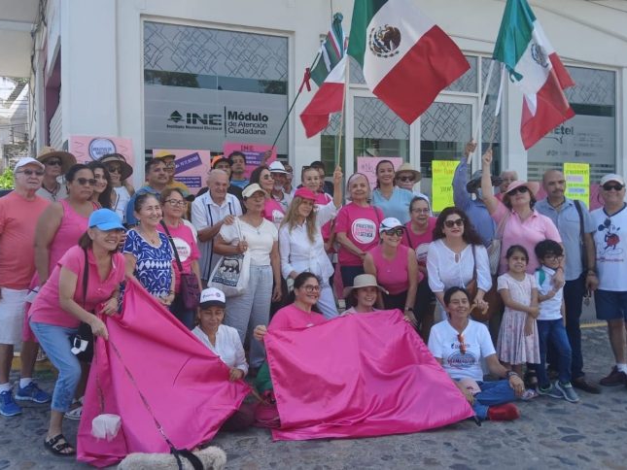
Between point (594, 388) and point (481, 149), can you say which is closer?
point (594, 388)

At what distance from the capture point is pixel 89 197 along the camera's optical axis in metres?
4.73

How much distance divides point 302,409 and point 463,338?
1547 millimetres

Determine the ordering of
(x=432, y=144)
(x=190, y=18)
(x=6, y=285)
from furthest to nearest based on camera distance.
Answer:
(x=432, y=144), (x=190, y=18), (x=6, y=285)

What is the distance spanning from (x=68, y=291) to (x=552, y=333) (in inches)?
166

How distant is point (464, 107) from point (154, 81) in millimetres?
4963

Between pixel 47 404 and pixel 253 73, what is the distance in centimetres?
519

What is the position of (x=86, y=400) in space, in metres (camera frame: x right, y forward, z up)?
(-1.57, 3.97, -1.15)

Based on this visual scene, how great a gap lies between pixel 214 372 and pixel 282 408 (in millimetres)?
597

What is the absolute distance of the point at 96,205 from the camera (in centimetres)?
482

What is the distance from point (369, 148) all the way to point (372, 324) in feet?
14.7

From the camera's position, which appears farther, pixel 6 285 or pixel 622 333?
pixel 622 333

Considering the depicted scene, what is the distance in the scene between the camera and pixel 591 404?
512cm

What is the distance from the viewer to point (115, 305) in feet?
13.7

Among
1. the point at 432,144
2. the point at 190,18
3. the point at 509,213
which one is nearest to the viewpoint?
the point at 509,213

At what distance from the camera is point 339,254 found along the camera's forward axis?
5824 mm

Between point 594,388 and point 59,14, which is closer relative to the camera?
point 594,388

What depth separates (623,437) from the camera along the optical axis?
437cm

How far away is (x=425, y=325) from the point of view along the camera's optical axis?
590cm

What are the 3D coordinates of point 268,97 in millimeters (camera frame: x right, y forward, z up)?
(-645, 8306, 1984)

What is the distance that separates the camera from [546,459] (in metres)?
3.96

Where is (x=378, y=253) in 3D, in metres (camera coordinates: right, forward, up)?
(0.62, 5.52, -0.18)

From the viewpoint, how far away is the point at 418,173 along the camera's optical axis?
6.72m
